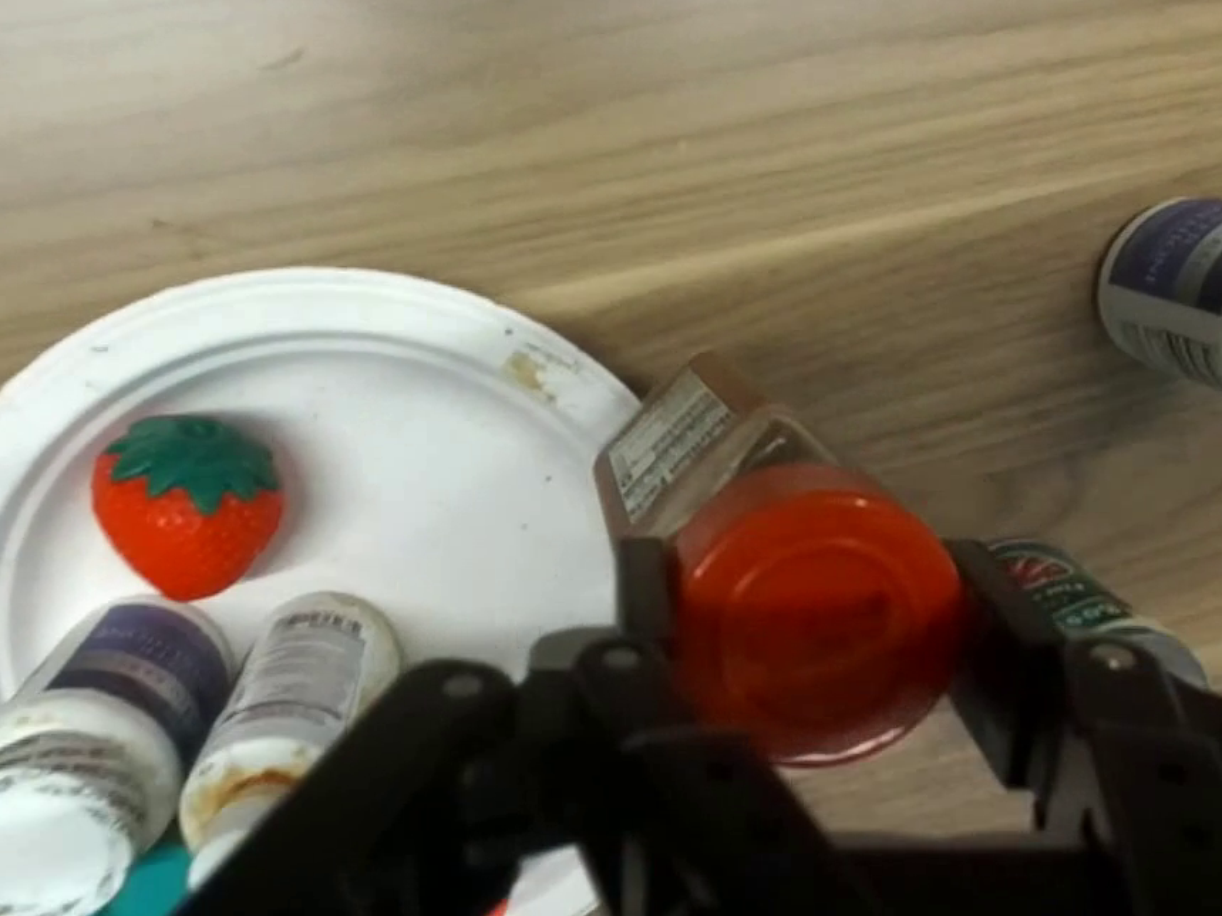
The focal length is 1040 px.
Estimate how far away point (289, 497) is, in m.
0.286
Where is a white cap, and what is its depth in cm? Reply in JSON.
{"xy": [30, 829], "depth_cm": 21.7}
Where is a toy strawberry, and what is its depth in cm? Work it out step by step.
Location: (182, 478)
Edges: (126, 434), (253, 561)
Apparent size = √((253 - 126)² + (561 - 434)²) = 180 px
Physical size ≈ 4.1 cm
Distance from the camera = focal length · physical size / apparent size = 1040 · 4.1 / 180 = 23.7 cm
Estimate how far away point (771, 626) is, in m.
0.149
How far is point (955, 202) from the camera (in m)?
0.279
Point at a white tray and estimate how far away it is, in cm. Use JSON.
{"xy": [434, 410], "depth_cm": 28.1}
